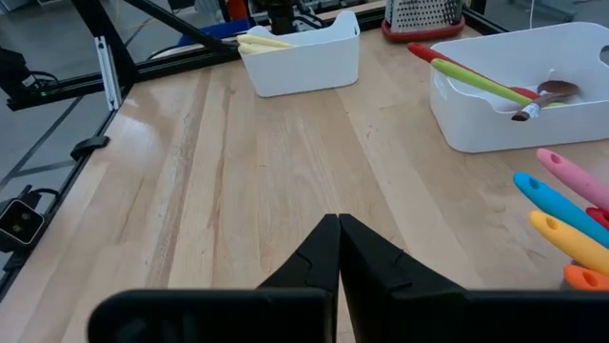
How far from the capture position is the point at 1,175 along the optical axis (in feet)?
6.86

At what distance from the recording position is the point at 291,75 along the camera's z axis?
500 mm

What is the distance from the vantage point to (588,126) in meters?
0.32

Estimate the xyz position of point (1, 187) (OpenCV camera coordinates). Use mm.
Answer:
(-1963, 82, 1975)

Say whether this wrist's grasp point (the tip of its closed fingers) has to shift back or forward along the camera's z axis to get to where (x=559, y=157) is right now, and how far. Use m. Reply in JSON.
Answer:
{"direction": "forward", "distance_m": 0.079}

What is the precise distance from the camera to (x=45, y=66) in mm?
3166

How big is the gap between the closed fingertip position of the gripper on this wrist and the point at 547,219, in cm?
12.6

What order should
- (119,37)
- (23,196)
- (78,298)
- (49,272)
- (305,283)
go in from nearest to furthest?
(305,283)
(78,298)
(49,272)
(23,196)
(119,37)

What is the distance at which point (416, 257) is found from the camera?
277 mm

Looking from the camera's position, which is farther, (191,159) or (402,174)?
(191,159)

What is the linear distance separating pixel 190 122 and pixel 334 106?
0.802 ft

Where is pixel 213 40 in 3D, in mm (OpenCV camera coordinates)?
(-200, -290, 665)

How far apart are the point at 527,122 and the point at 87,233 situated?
514 mm

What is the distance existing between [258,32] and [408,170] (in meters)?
0.39

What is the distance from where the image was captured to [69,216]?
0.40 m

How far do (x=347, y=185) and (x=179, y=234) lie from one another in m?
0.20

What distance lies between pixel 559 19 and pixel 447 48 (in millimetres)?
2897

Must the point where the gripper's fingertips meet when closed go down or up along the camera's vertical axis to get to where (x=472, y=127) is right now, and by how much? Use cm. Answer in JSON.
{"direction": "up", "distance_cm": 6.9}

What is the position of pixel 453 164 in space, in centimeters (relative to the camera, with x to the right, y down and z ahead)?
(16.9, -1.1, 35.2)

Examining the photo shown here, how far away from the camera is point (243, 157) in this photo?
1.404 ft

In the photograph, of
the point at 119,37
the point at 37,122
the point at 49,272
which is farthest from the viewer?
the point at 37,122

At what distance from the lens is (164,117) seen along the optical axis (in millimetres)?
551

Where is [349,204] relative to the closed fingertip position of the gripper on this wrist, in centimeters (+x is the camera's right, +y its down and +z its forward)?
(3.7, 1.4, 22.6)

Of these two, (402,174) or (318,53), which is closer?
(402,174)

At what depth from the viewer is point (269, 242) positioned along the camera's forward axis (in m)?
0.32

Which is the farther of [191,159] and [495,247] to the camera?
[191,159]

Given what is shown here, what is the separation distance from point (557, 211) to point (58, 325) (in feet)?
1.33
